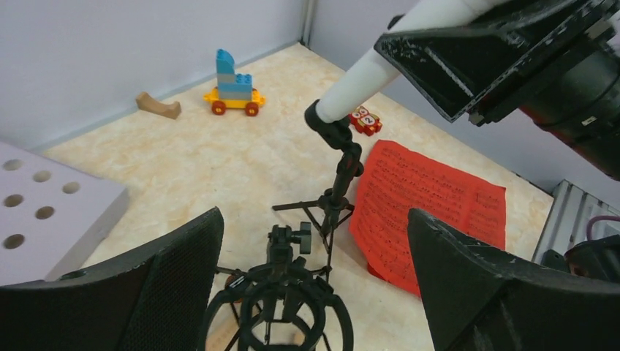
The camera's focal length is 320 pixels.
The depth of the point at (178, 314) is 10 centimeters.
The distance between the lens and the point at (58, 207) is 40 centimeters.
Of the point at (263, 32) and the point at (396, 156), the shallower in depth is the point at (396, 156).
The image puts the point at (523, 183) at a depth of 65 centimeters.
